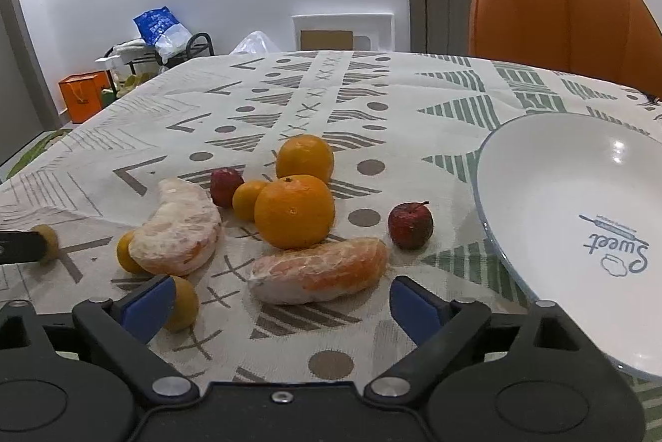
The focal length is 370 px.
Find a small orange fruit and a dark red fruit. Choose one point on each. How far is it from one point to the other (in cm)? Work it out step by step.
Small orange fruit: pixel (295, 209), depth: about 18.9 cm
Dark red fruit: pixel (409, 221), depth: about 18.3 cm
Gap in the image plane: about 5.9 cm
Depth gap = 18.9 - 18.3 = 0.6 cm
Total distance = sqrt(gap in the image plane^2 + depth gap^2) = sqrt(5.9^2 + 0.6^2) = 5.9 cm
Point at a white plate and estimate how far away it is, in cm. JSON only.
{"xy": [572, 194], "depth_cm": 18.8}
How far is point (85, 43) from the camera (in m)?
2.117
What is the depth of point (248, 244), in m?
0.212
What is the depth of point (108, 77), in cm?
198.2
